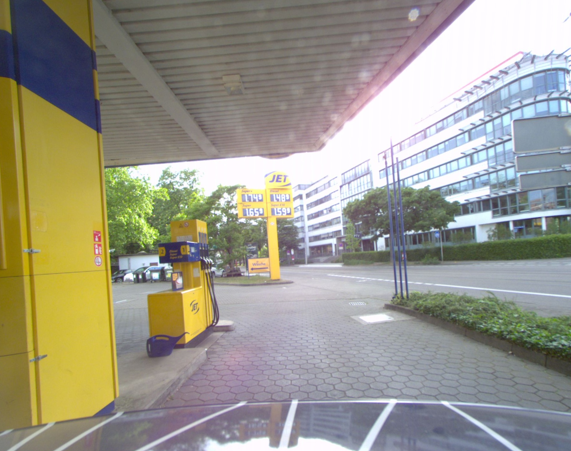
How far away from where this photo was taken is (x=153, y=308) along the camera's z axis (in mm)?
4603

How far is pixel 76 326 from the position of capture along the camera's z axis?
7.83ft

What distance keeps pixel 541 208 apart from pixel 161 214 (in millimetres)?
67647

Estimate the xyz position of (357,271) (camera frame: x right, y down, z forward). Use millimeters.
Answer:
(6995, 4465, 27287)

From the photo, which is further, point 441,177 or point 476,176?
point 441,177

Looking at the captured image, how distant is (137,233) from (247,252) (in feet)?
60.5

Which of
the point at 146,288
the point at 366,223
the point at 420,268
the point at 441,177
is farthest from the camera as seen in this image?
the point at 441,177

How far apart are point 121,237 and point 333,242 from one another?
47601 millimetres

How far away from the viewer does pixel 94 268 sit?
8.43 feet

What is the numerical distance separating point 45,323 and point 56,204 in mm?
904

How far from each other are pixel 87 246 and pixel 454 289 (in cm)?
1350

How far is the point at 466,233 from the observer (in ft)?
142

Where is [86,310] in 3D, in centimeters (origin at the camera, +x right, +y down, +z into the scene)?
(-170, 73, 251)

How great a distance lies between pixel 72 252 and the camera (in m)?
2.46

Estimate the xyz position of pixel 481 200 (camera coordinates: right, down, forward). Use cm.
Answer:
(2460, -310, 3591)

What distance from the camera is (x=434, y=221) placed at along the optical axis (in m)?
28.7

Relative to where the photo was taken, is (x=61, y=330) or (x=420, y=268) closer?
(x=61, y=330)

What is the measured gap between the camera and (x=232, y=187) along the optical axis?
2730cm

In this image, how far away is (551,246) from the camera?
23.2 meters

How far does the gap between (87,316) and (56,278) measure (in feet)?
1.50

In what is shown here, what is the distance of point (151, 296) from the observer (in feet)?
55.1

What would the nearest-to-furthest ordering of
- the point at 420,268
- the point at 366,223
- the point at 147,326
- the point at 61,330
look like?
the point at 61,330, the point at 147,326, the point at 420,268, the point at 366,223
